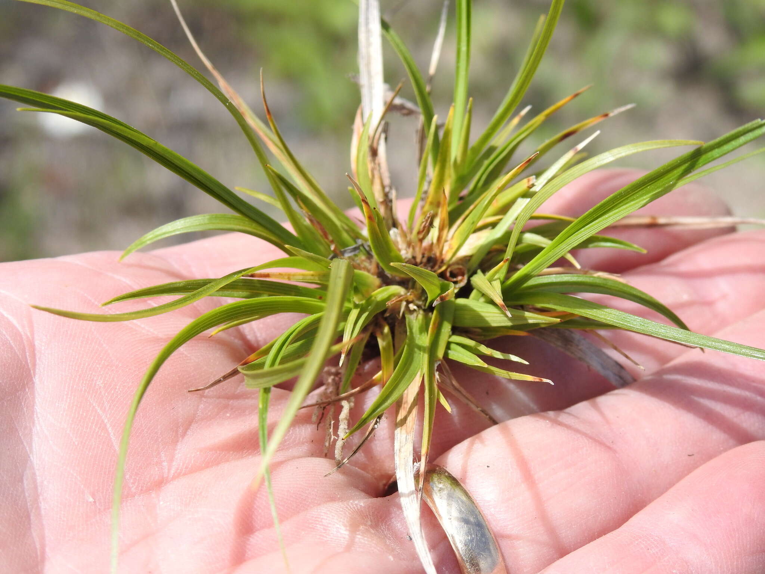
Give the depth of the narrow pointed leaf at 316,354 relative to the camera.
Approximately 10.5 cm.

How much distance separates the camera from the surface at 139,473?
Somewhere near 14.4 cm.

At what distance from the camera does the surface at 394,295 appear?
Maybe 15.5 cm.

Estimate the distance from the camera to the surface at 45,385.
That's 14.9 cm.

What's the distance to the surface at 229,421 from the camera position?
I'd estimate 15.5 cm.

